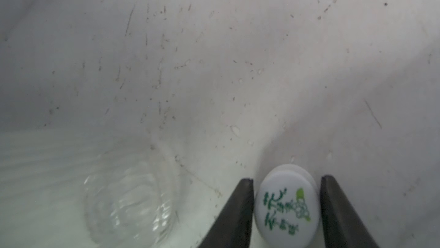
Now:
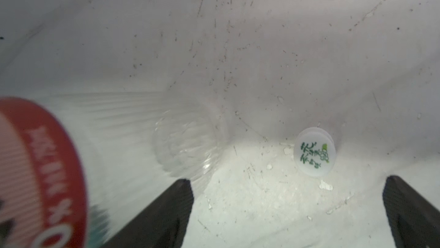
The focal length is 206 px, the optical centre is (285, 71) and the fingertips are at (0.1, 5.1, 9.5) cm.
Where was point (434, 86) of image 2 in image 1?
out of view
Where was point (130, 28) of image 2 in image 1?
[49, 63]
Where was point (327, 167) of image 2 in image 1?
[309, 230]
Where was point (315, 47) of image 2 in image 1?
[275, 49]
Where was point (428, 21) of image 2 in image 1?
out of view
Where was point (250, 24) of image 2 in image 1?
[189, 33]
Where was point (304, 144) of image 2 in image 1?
[268, 196]
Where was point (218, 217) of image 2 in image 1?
out of view
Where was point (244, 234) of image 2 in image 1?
out of view
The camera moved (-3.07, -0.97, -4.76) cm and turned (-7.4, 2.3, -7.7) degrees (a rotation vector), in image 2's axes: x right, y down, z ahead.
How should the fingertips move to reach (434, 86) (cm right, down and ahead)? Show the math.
In image 1: out of view, so can't triangulate
Estimated depth ≈ 14.7 cm
Right of the camera = (x - centre x) × depth / focal length = (434 - 285) × 14.7 / 206 = 10.6 cm
Down from the camera = (y - centre y) × depth / focal length = (86 - 71) × 14.7 / 206 = 1.1 cm
From the fingertips = (right, down, depth) - fingertips = (10.6, 1.1, 14.7) - (0.1, 5.1, 9.5) = (10.5, -4.0, 5.2) cm
Would the fingertips close on that exact spot? no
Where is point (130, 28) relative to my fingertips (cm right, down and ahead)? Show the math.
In image 1: (49, 63)
Lens distortion: small
With the camera's turn undone = (49, 63) rotated by (7.4, -2.3, 7.7) degrees = (28, 0)
Parallax in x = 28 - 130 = -102 px
Pixels from centre = 28 - 285 = -257 px
Depth = (focal length × move right - pixels from centre × move ahead) / parallax = (206 × (-3.07) - (-257) × (-4.76)) / (-102) = (-632.42 - 1223.32) / (-102) = -1855.74 / (-102) = 18.2 cm
Right of the camera ≈ -13.8 cm
Down from the camera ≈ -3.5 cm
From the fingertips = (right, down, depth) - fingertips = (-13.8, -3.5, 18.2) - (0.1, 5.1, 9.5) = (-13.9, -8.6, 8.7) cm
Would the fingertips close on that exact spot? no
